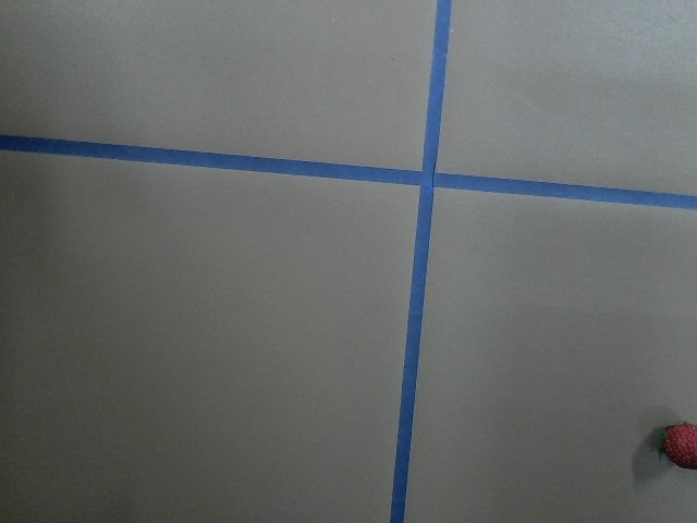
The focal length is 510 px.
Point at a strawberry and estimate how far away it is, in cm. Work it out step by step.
Position in the image: (679, 444)
Opposite edges: (679, 423), (679, 465)
Size in pixels = 465 - 423 = 42 px
Physical size ≈ 2.8 cm
Depth = focal length × physical size / size in pixels = 510 × 2.8 / 42 = 34.0 cm
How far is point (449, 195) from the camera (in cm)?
35.1
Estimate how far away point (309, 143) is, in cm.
34.6
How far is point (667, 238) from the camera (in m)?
0.358
